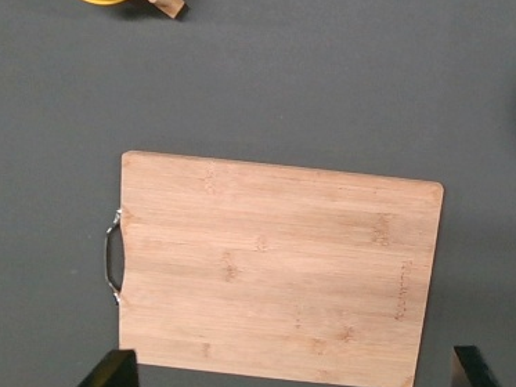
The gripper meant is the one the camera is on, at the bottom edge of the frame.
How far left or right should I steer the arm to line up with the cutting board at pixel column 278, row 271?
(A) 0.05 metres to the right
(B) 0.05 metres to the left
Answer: (B)
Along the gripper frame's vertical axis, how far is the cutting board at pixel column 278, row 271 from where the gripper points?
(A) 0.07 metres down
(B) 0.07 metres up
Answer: (A)
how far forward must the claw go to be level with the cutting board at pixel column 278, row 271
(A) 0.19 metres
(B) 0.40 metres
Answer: (B)
